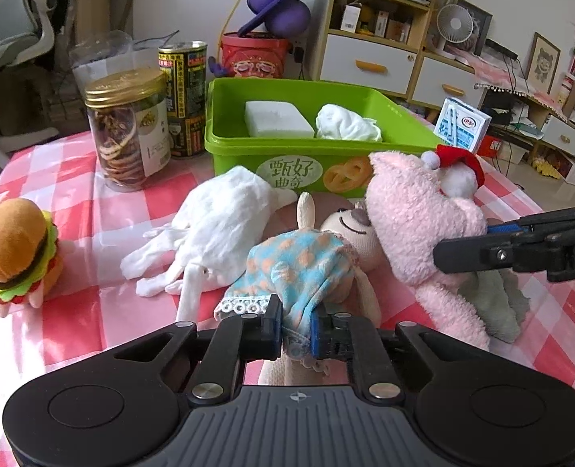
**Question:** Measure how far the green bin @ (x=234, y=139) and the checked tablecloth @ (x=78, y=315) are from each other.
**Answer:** approximately 7 inches

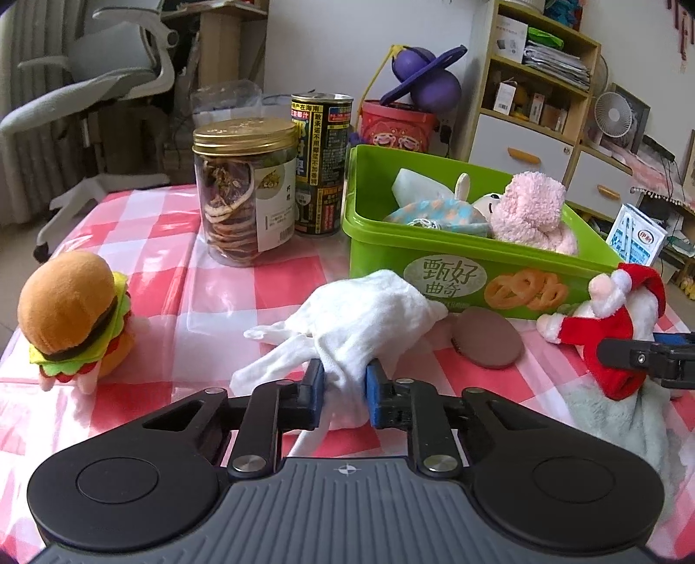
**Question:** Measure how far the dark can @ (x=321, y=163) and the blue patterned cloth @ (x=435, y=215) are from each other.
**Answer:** approximately 4 inches

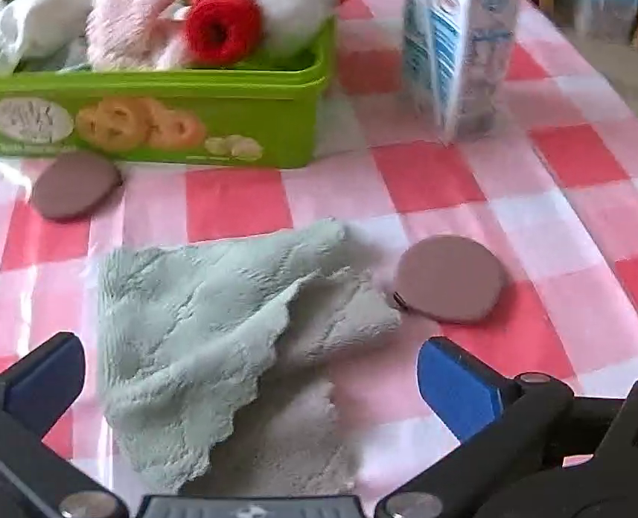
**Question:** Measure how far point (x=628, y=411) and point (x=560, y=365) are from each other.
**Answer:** approximately 7 inches

